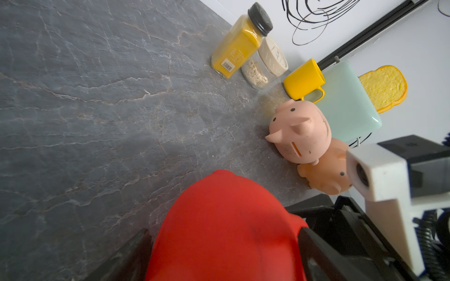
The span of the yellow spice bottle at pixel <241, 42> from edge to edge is 5.3 cm.
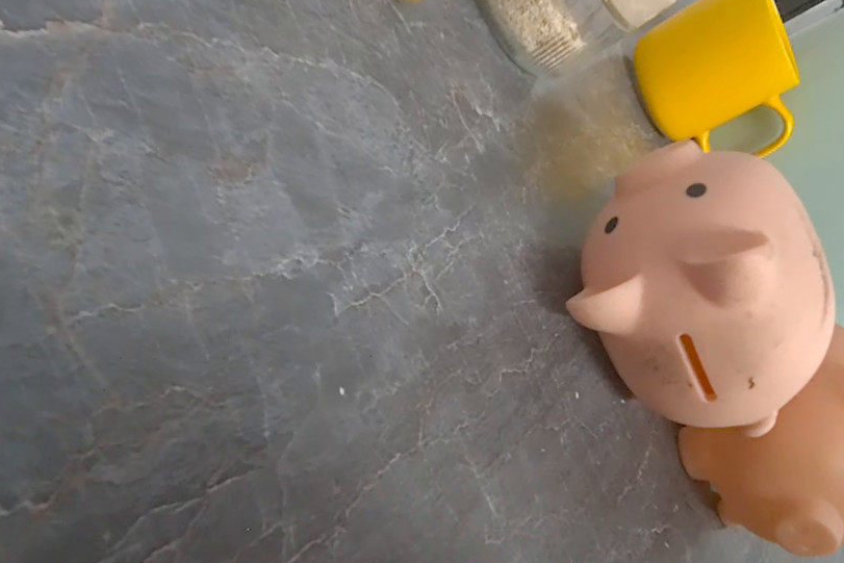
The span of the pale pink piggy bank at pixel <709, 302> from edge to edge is 10.6 cm.
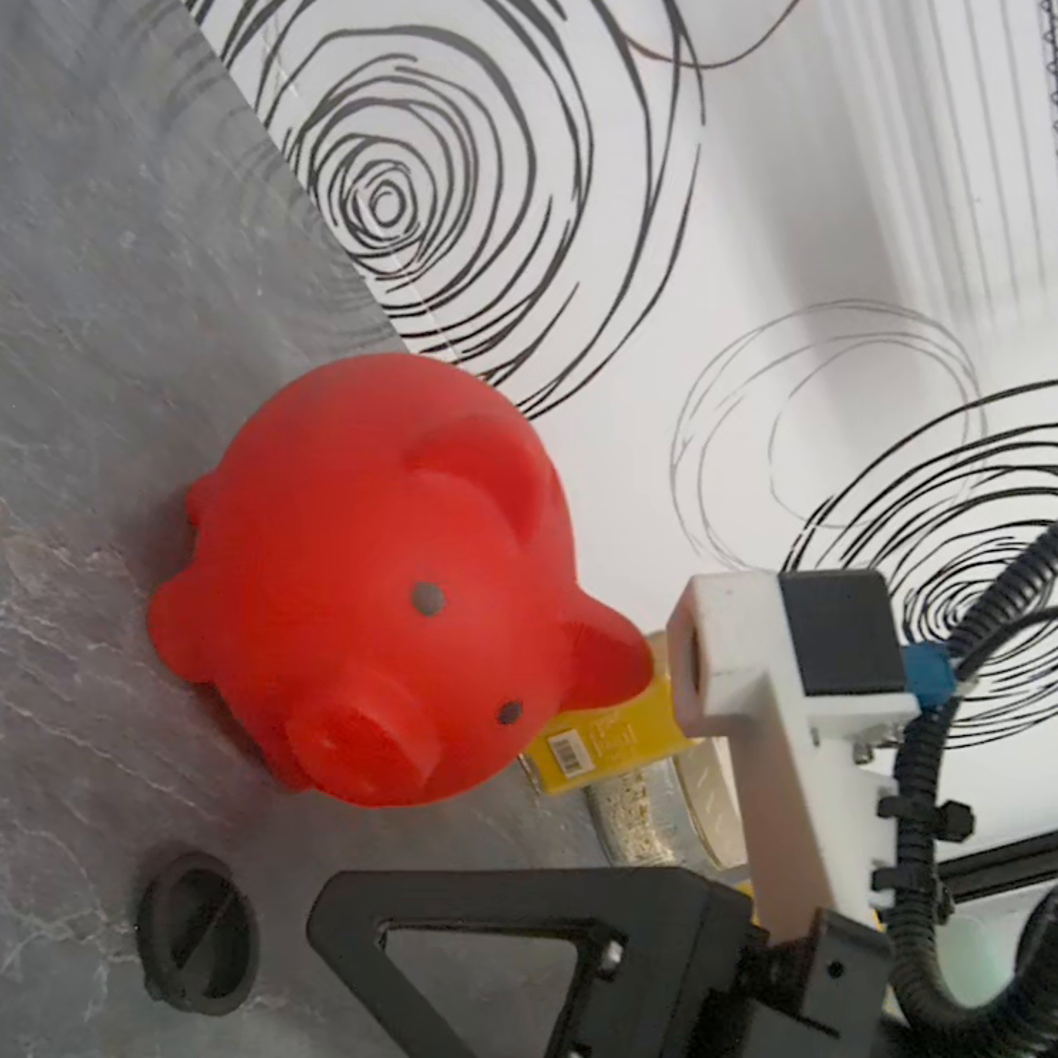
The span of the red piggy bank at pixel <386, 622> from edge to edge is 9.7 cm.
